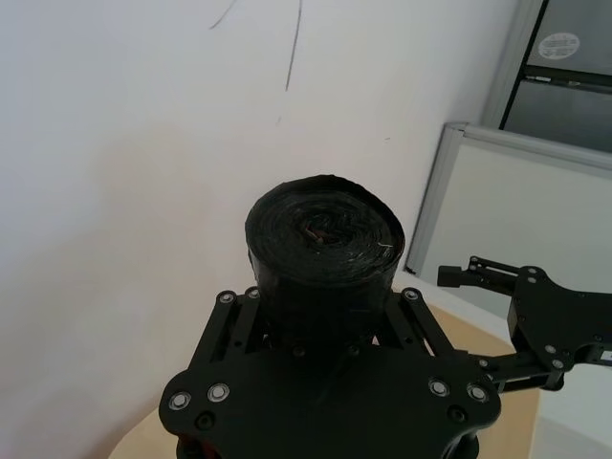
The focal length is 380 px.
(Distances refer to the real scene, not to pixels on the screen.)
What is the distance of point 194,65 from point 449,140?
60.0 cm

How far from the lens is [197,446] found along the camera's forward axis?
0.323 feet

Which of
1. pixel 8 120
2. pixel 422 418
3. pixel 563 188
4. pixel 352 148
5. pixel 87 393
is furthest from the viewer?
pixel 563 188

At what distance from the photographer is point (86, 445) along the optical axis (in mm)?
279

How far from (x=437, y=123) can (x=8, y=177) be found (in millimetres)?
643

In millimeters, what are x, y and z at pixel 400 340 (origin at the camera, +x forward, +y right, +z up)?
(133, 33, -41)

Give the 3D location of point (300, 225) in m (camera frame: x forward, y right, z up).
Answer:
(0.122, -0.002, 0.000)

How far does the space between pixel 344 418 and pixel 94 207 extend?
0.580ft

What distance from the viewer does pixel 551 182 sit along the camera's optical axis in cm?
65.7

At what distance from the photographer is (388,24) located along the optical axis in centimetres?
37.8

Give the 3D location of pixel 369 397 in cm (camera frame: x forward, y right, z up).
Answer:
(10.4, 1.7, -4.8)

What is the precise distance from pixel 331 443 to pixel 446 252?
0.757 m

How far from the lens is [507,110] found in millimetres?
983

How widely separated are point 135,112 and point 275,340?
145 millimetres

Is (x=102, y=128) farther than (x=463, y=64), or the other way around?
(x=463, y=64)

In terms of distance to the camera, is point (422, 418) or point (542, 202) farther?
point (542, 202)

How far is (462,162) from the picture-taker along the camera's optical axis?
0.716 meters

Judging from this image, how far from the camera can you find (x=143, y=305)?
27.1 centimetres

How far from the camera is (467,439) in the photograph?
0.310ft

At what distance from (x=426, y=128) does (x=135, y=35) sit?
529 millimetres

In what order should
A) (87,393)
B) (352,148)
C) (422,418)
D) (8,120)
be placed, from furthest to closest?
(352,148)
(87,393)
(8,120)
(422,418)

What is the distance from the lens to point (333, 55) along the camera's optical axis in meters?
0.323

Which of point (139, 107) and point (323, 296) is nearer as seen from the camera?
point (323, 296)
